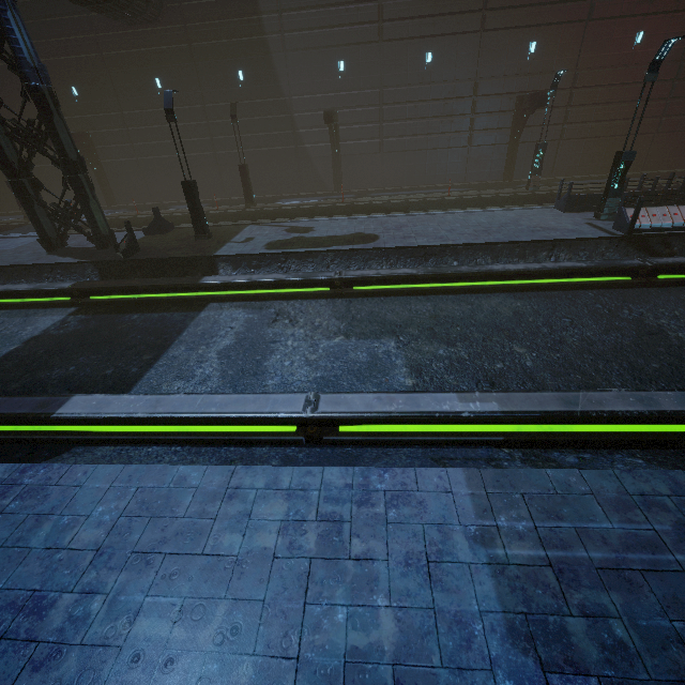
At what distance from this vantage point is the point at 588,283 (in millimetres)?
11258

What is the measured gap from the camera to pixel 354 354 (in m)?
8.97

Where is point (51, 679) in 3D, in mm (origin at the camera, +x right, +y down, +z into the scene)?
(-2572, 2979, 3031)

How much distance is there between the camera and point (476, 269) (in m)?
11.5

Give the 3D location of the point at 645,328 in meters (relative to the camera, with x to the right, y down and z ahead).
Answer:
(8.08, -0.38, 9.12)

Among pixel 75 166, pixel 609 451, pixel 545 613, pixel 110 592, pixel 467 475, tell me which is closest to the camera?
pixel 545 613

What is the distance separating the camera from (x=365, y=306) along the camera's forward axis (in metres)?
11.3

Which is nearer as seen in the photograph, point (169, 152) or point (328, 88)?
point (328, 88)

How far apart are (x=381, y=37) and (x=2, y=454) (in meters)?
26.8

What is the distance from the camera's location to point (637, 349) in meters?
8.34

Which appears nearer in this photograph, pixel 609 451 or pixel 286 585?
pixel 286 585

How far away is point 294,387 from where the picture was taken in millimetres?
7977

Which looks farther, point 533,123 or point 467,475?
point 533,123

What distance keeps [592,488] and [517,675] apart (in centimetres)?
233

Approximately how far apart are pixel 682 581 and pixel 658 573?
18 centimetres

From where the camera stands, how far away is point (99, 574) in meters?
3.75

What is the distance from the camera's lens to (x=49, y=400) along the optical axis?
7000 mm

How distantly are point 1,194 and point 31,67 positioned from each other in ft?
74.0

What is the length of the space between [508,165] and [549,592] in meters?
26.9

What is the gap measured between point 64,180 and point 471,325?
1677 centimetres

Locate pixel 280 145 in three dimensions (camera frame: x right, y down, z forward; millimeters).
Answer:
(-4369, -14018, 24312)

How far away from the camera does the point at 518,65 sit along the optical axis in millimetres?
21312

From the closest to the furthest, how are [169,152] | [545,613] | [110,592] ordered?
[545,613], [110,592], [169,152]
